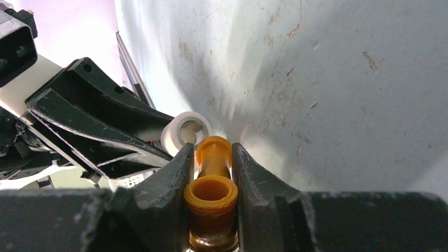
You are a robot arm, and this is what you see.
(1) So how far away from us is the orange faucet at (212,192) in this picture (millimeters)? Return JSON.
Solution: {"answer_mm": 106}
